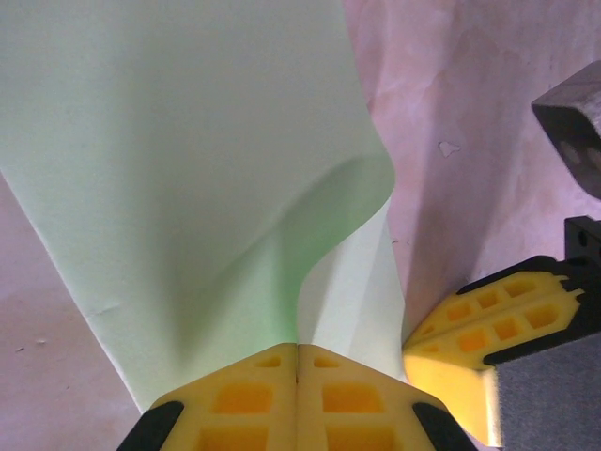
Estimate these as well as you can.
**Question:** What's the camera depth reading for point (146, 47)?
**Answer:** 0.079 metres

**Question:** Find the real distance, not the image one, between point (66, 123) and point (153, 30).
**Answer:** 0.028 metres

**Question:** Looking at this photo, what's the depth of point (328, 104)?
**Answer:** 0.112 metres

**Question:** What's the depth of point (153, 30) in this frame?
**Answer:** 0.079 metres

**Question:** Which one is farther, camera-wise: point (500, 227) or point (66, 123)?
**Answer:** Point (500, 227)

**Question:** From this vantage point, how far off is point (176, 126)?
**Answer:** 0.084 metres

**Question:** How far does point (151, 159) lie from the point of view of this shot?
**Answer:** 0.082 metres

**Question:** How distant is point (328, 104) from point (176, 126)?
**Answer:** 0.048 metres

